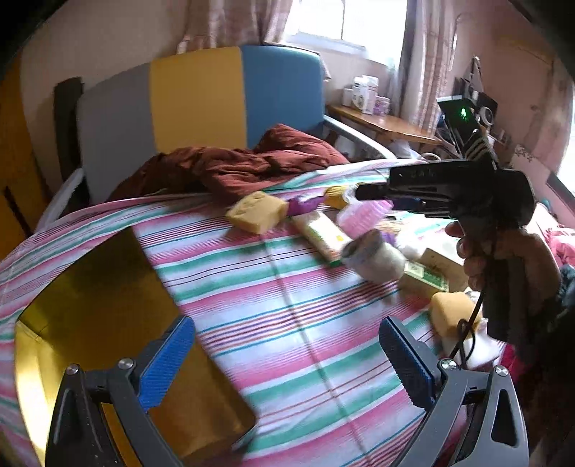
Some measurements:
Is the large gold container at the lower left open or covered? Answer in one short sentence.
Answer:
The gold container is open.
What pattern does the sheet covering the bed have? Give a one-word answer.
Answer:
Striped
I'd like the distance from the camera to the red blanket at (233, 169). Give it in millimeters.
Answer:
~357 mm
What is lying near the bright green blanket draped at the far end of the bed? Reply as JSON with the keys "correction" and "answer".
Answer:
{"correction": "The blanket is dark reddish-brown, not bright green.", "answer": "A chair with a multicoloured back is right behind it."}
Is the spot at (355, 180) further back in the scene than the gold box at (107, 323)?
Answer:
yes
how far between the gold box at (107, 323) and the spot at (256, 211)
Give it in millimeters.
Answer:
~256 mm
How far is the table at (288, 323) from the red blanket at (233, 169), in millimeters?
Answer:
~271 mm
